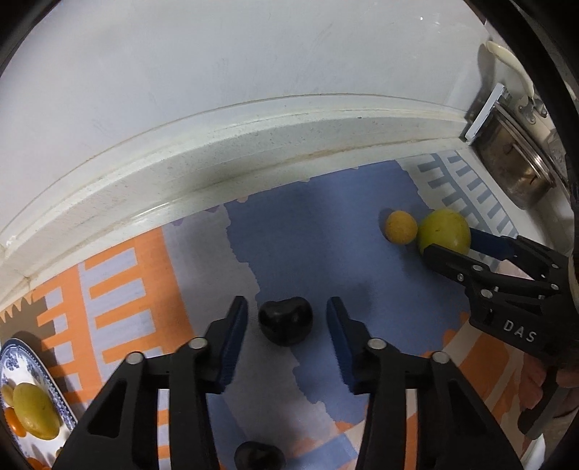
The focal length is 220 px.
Input: The dark fruit less wide than 5cm? (Y/N)
Output: Y
Input: The mat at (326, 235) or the dark fruit, which one's closer? Answer in a sentence.
Output: In the depth comparison of the dark fruit and the mat, the closer one is the dark fruit.
